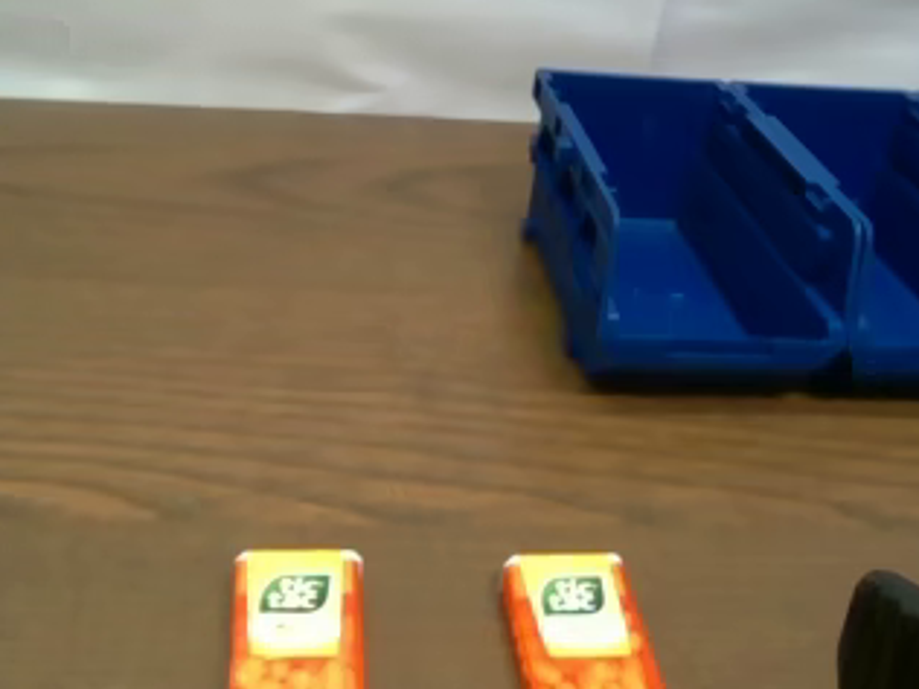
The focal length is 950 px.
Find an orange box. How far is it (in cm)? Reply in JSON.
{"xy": [301, 670], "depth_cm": 25.7}
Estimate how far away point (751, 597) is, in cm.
30.0
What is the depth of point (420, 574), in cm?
29.9
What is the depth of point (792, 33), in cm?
57.0
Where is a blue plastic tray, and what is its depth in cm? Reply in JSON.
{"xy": [783, 231], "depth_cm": 39.4}
